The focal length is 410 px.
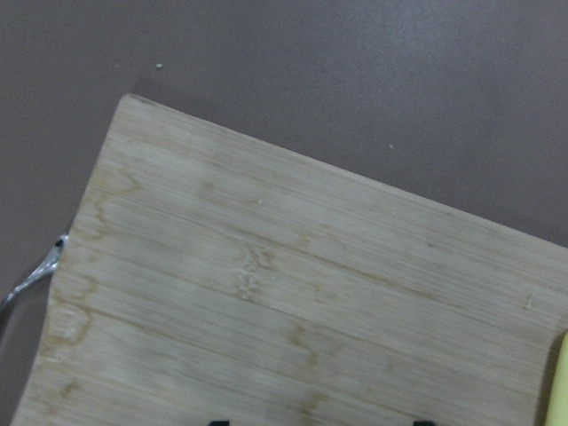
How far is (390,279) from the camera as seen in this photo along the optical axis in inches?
6.98

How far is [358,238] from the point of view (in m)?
0.18

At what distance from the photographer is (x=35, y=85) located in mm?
182

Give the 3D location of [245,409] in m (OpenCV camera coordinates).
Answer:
(-0.016, 0.082, 0.170)

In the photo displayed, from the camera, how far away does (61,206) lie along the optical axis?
17.9 cm

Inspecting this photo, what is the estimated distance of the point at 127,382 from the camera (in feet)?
0.55

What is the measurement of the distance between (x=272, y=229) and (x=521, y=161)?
122mm

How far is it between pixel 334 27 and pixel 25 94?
14.3 centimetres

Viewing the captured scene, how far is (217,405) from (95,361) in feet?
0.17

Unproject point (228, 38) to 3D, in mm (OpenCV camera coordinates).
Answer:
(-26, -79, 188)

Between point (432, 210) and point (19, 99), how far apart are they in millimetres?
189

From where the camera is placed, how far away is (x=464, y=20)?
19.5cm

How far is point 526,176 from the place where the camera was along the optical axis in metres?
0.19

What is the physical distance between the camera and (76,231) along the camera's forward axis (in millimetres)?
169

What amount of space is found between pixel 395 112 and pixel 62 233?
0.521 ft

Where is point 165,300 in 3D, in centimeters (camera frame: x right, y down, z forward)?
(-4.9, 3.7, 17.0)

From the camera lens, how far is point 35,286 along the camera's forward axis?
17.6 centimetres

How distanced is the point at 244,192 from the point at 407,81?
93mm
